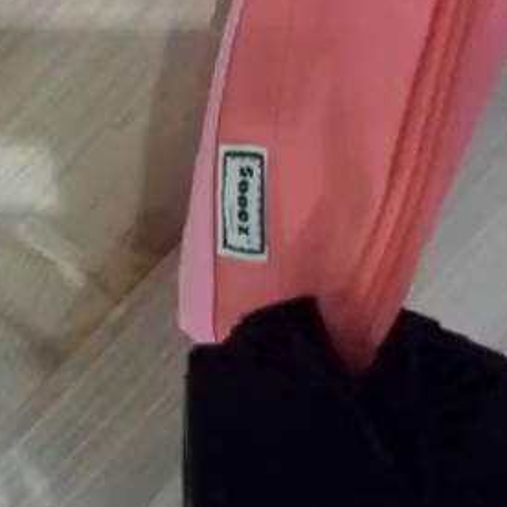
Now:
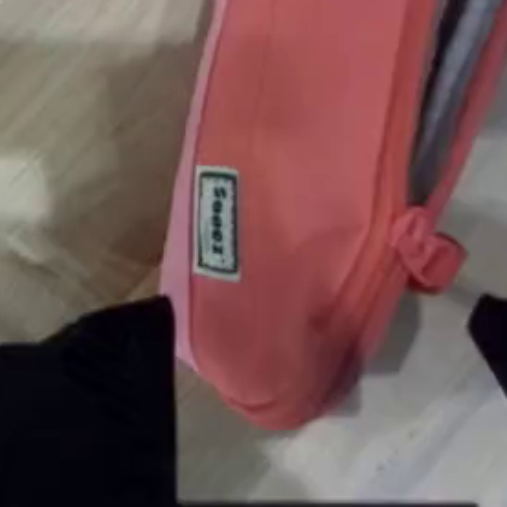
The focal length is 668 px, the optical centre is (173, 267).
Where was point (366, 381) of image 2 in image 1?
hidden
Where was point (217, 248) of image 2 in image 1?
moved
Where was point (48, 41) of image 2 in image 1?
[56, 30]
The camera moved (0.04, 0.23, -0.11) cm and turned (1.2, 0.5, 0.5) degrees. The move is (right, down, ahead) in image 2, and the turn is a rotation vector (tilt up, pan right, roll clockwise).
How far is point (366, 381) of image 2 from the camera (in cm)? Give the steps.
In image 1: hidden, so can't triangulate
Estimated depth ≈ 28.8 cm
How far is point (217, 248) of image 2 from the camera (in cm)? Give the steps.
In image 1: it moved, so can't triangulate
Estimated depth ≈ 21.7 cm
